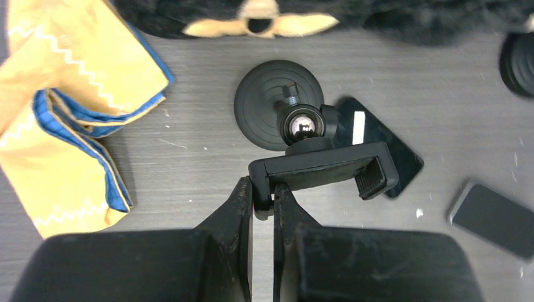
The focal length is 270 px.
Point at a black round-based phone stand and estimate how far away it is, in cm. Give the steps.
Position in the image: (275, 73)
Edge pixels: (246, 136), (302, 66)
Span in pixels = √((302 − 246)² + (136 − 66)²) = 90 px
True span ≈ 11.2 cm
Depth = focal length × true span ÷ span in pixels = 270 × 11.2 ÷ 90 = 33.6 cm
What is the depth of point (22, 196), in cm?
33.8
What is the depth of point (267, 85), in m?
0.33
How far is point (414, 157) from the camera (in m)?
0.36
